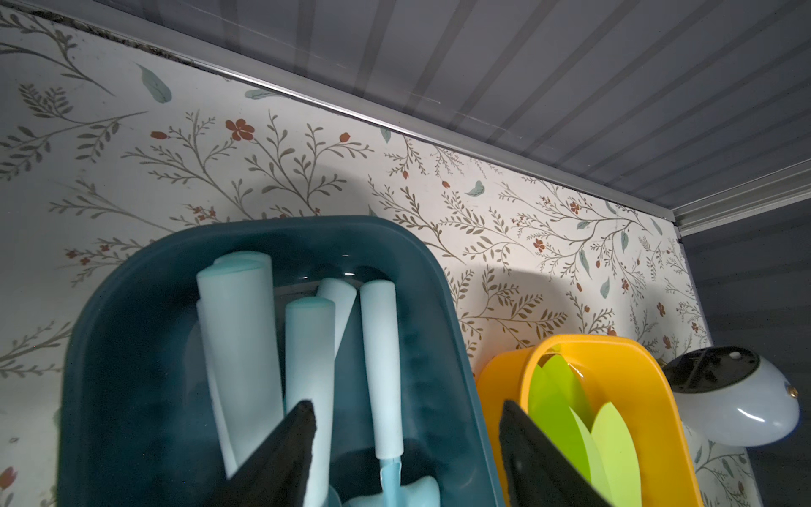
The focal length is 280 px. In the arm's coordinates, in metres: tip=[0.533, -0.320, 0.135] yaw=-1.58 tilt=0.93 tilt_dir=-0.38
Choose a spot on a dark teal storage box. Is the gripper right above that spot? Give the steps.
Dark teal storage box: at (139, 448)
Where the gripper would land: (331, 392)
Gap right in the image ≈ -0.092 m
Gap up in the image ≈ -0.019 m
Image right, in the arm's axes = (cos(yaw), sin(yaw)) = (cos(-1.58), sin(-1.58)) = (-0.009, -1.000)
Image up, in the arm's axes = (-sin(yaw), cos(yaw)) = (1.000, -0.009)
Move = gap right × image right + gap up × image up = -0.092 × (-0.009, -1.000) + (-0.019) × (1.000, -0.009) = (-0.018, 0.092) m
New position = tip + move = (0.533, -0.320) + (-0.018, 0.092) = (0.515, -0.228) m
Length of the move = √((-0.018)² + 0.092²) = 0.094 m
Lined up (within 0.02 m)? 0.094 ≥ 0.02, so no
